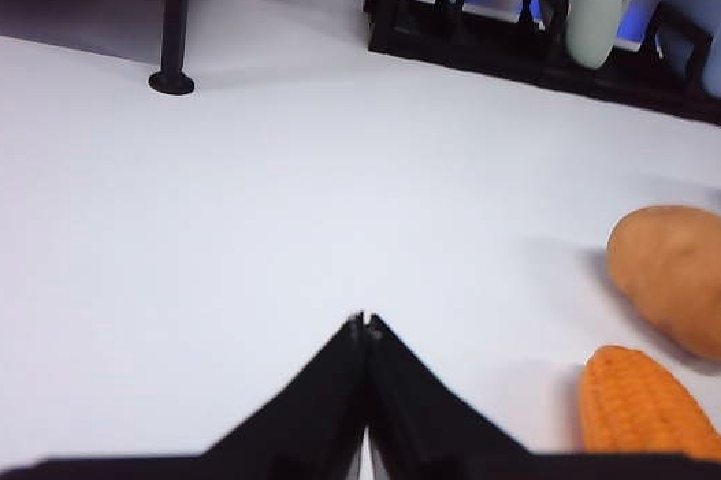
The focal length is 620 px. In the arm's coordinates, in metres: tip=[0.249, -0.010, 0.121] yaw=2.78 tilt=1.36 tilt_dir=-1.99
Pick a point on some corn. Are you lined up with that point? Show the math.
Corn: at (635, 408)
Where the gripper would land if it went straight down: below the picture
Offset right in the picture: about 0.117 m
Offset up in the picture: about 0.054 m
Picture right, in the arm's axes = (cos(yaw), sin(yaw)) = (cos(2.78), sin(2.78)) = (-0.935, 0.354)
Picture up, in the arm's axes = (-sin(yaw), cos(yaw)) = (-0.354, -0.935)
Move = offset right * picture right + offset up * picture up = 0.117 * (-0.935, 0.354) + 0.054 * (-0.354, -0.935) = (-0.129, -0.009) m
Target = tip + move = (0.249, -0.010) + (-0.129, -0.009) = (0.120, -0.019) m
Length of the move = sqrt((-0.129)^2 + (-0.009)^2) = 0.129 m
Lined up (within 0.02 m)? 0.129 >= 0.02, so no
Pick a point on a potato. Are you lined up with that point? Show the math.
Potato: at (699, 281)
Where the gripper would land if it went straight down: below the picture
Offset right in the picture: about 0.170 m
Offset up in the picture: about 0.126 m
Picture right, in the arm's axes = (cos(yaw), sin(yaw)) = (cos(2.78), sin(2.78)) = (-0.935, 0.354)
Picture up, in the arm's axes = (-sin(yaw), cos(yaw)) = (-0.354, -0.935)
Move = offset right * picture right + offset up * picture up = 0.170 * (-0.935, 0.354) + 0.126 * (-0.354, -0.935) = (-0.204, -0.058) m
Target = tip + move = (0.249, -0.010) + (-0.204, -0.058) = (0.045, -0.068) m
Length of the move = sqrt((-0.204)^2 + (-0.058)^2) = 0.212 m
Lined up (within 0.02 m)? 0.212 >= 0.02, so no
